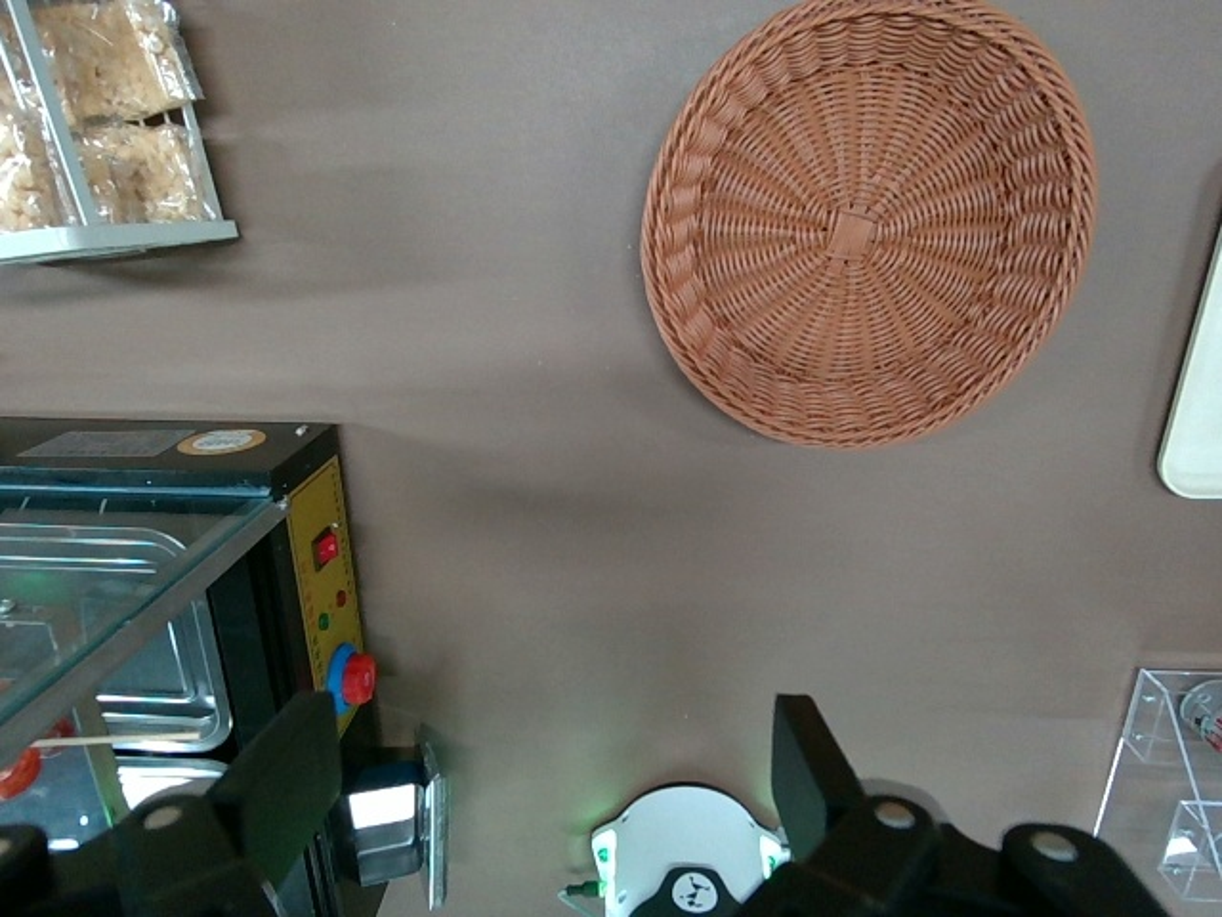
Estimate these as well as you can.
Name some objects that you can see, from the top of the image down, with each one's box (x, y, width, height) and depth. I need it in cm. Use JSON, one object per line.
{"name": "round wicker basket", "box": [642, 0, 454, 447], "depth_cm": 52.8}
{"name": "bag of popcorn", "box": [31, 0, 169, 128], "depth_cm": 48.3}
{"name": "light blue rack", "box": [0, 0, 239, 264], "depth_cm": 41.4}
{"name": "bag of popcorn", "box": [80, 124, 136, 100], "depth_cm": 50.0}
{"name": "metal tray", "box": [0, 522, 231, 231], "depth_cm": 59.8}
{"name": "clear acrylic box", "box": [1094, 669, 128, 248], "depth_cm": 70.5}
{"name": "metal tray", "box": [116, 757, 111, 51], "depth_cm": 60.8}

